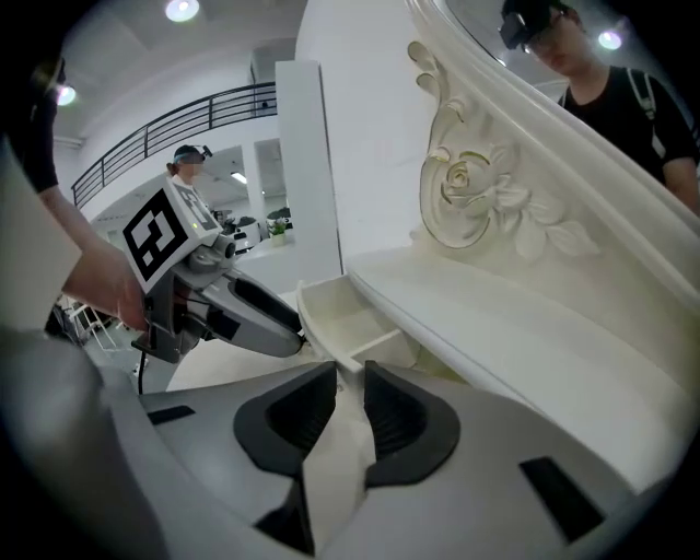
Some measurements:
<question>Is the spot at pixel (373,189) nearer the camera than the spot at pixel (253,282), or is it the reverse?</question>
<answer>The spot at pixel (253,282)</answer>
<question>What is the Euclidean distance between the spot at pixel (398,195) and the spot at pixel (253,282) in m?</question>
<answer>Around 0.326m</answer>
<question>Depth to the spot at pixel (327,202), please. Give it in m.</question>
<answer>Around 0.845m</answer>
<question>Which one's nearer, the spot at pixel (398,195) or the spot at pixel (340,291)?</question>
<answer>The spot at pixel (340,291)</answer>
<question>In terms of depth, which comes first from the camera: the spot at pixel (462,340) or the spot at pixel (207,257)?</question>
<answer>The spot at pixel (462,340)</answer>
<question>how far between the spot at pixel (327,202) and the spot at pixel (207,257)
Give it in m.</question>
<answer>Around 0.834m</answer>
